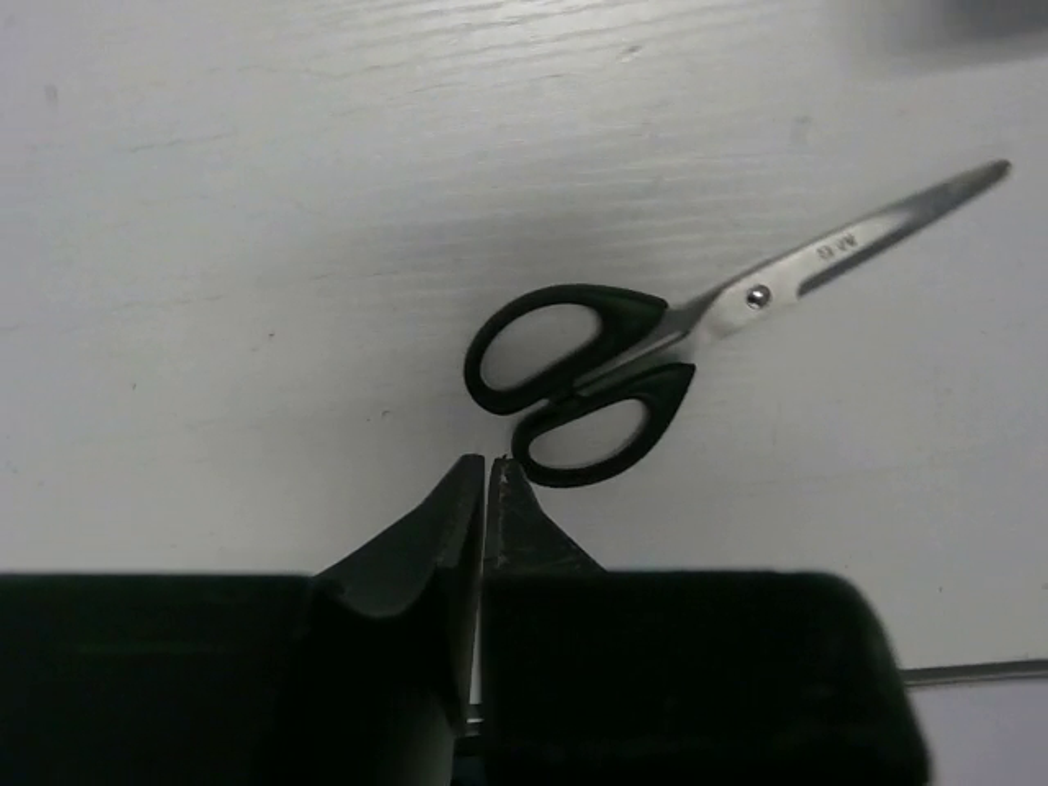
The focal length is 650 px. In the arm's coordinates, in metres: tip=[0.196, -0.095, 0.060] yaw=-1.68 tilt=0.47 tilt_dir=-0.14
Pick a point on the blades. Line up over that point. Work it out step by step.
Blades: at (868, 238)
Going straight down, the gripper lands at: (493, 390)
Offset right in the image ≈ 0.106 m
Offset up in the image ≈ 0.045 m
Image right, in the arm's axes = (cos(yaw), sin(yaw)) = (cos(-1.68), sin(-1.68)) = (-0.109, -0.994)
Image up, in the arm's axes = (-sin(yaw), cos(yaw)) = (0.994, -0.109)
Move = offset right · image right + offset up · image up = 0.106 · (-0.109, -0.994) + 0.045 · (0.994, -0.109) = (0.033, -0.110) m
Target = tip + move = (0.196, -0.095) + (0.033, -0.110) = (0.229, -0.205) m
Length of the move = √(0.033² + (-0.110)²) = 0.115 m
Lined up already (within 0.02 m)? 0.115 ≥ 0.02, so no
